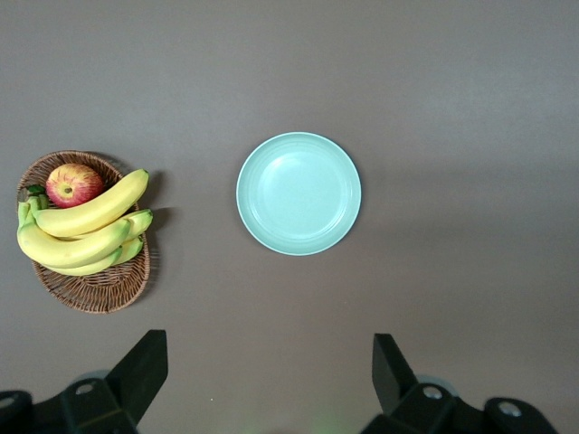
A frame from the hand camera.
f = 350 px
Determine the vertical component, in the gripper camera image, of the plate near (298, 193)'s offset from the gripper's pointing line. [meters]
About 0.071 metres up.
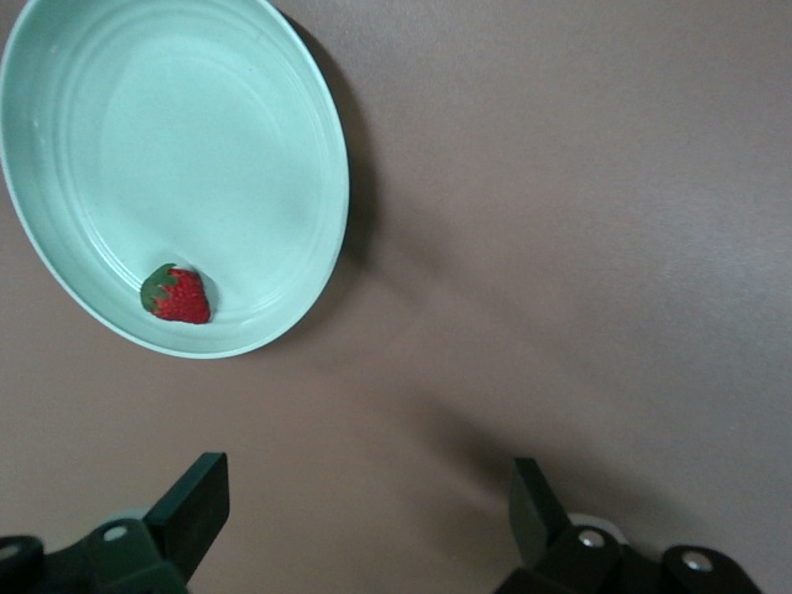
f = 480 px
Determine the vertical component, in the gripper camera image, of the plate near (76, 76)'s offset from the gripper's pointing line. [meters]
About 0.174 metres up.
